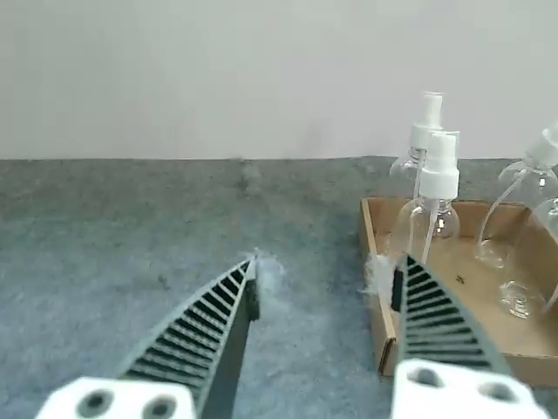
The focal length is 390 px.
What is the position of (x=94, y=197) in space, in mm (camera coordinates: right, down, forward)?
(-195, -11, 418)

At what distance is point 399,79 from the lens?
44.9cm

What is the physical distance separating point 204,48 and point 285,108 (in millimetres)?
110

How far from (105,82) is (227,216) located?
20.6 cm

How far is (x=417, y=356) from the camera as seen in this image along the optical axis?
0.081 metres

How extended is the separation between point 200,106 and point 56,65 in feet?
0.517

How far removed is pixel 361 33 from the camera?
42.1cm

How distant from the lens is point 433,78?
1.473ft

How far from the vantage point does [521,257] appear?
0.353m

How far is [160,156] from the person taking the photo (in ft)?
1.593

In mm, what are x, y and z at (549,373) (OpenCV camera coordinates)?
(171, 104, 248)

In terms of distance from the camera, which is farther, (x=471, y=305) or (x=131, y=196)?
(x=131, y=196)

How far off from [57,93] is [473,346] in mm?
486

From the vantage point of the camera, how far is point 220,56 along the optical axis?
0.428 meters

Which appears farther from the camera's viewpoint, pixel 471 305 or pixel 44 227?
pixel 44 227

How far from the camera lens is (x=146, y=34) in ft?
1.358

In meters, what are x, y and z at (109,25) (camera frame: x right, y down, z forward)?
(-0.175, -0.188, 0.408)

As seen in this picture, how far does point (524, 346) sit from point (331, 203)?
0.687 feet

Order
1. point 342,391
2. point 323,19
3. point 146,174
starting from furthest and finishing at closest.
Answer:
1. point 146,174
2. point 323,19
3. point 342,391

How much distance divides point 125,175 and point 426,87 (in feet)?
1.185

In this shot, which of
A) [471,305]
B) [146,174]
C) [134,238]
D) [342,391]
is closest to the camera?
[342,391]

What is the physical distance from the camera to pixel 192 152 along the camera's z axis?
0.484 metres

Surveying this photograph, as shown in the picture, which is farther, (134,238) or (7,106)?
(7,106)
